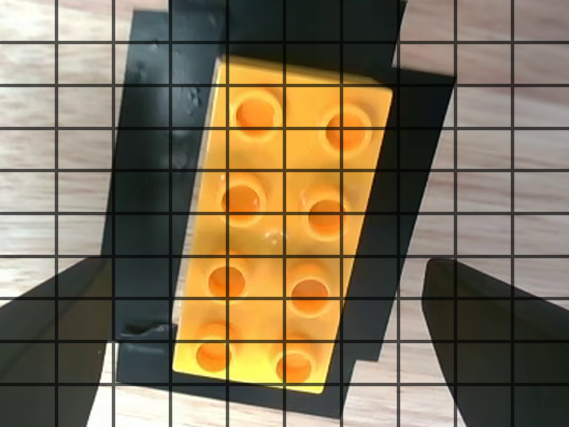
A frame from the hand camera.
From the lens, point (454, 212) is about 14.6 cm away.
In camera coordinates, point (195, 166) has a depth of 13.8 cm.
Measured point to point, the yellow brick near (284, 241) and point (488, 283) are 3.9 cm apart.
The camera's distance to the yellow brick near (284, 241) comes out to 12.0 cm.
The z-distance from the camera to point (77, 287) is 8.7 cm.
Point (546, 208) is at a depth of 14.8 cm.
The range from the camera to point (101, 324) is 9.8 cm.
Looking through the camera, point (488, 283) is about 9.8 cm away.
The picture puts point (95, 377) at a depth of 9.6 cm.
